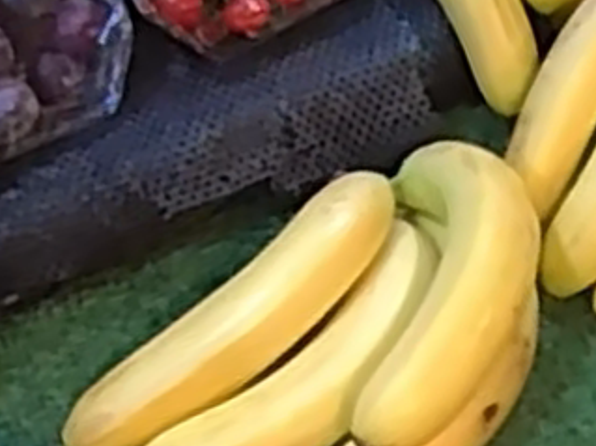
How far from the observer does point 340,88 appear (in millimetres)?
628

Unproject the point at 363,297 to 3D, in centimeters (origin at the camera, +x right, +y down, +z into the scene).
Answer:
(2.9, 3.3, 57.0)

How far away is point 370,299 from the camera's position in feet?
1.87

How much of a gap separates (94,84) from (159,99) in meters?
0.03

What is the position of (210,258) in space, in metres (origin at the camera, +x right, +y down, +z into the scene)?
(-0.042, 0.017, 0.629)

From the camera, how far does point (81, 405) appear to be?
21.92 inches

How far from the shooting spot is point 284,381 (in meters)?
0.55

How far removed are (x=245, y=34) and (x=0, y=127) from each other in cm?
12.1

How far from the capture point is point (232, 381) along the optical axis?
1.802ft

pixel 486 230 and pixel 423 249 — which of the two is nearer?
pixel 486 230

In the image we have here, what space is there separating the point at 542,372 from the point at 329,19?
0.653 ft

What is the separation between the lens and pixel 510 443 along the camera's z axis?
55.3 centimetres

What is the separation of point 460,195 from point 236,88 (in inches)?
4.98

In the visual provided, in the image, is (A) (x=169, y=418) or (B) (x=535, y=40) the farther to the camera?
(B) (x=535, y=40)

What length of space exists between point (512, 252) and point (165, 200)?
17.0 cm

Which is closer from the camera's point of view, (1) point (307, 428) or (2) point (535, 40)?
(1) point (307, 428)

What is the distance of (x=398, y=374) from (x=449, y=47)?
8.44 inches

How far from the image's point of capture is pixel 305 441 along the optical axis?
54.0 cm

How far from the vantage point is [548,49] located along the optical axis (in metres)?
0.62

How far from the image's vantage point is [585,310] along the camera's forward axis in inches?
23.33

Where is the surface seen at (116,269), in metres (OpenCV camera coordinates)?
(-0.085, 0.022, 0.619)
